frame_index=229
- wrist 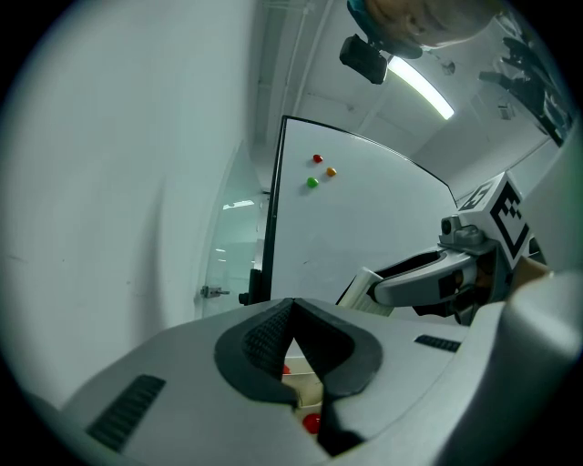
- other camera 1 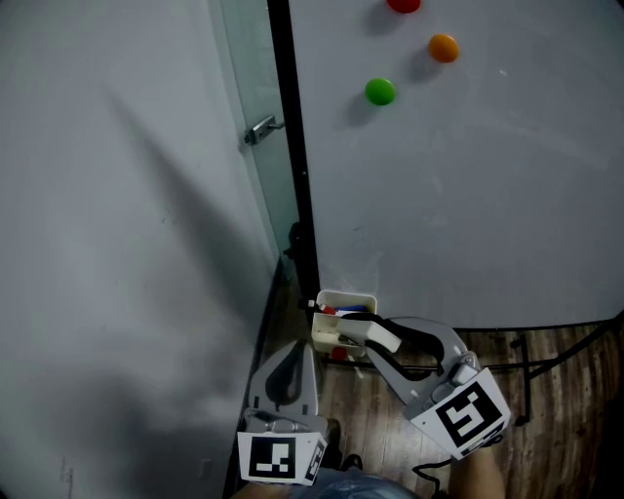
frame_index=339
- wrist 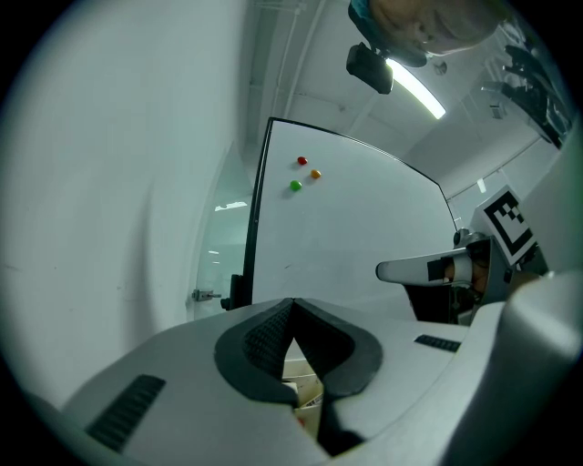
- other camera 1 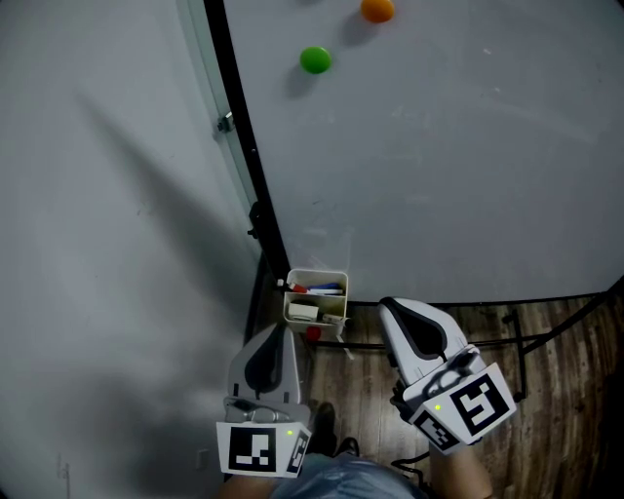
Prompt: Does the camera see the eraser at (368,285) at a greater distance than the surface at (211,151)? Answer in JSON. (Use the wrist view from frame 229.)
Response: {"answer": false}

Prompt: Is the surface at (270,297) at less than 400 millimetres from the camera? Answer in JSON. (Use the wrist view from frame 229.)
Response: {"answer": true}

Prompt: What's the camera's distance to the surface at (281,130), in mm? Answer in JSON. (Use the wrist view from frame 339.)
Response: {"answer_mm": 418}

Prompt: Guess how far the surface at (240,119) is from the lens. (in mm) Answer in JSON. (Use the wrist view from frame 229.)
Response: {"answer_mm": 1105}

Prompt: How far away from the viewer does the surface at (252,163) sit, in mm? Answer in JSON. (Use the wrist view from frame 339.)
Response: {"answer_mm": 2102}

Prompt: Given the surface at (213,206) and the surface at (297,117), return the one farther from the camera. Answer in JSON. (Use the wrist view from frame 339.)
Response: {"answer": "surface at (297,117)"}

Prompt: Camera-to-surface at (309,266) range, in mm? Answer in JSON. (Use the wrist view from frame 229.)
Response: {"answer_mm": 268}

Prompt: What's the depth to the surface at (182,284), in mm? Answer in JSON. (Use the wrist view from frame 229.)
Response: {"answer_mm": 530}

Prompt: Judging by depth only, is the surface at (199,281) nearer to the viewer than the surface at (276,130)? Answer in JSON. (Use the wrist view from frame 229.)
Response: {"answer": true}

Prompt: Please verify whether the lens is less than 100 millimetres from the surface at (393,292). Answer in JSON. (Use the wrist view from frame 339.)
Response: {"answer": false}

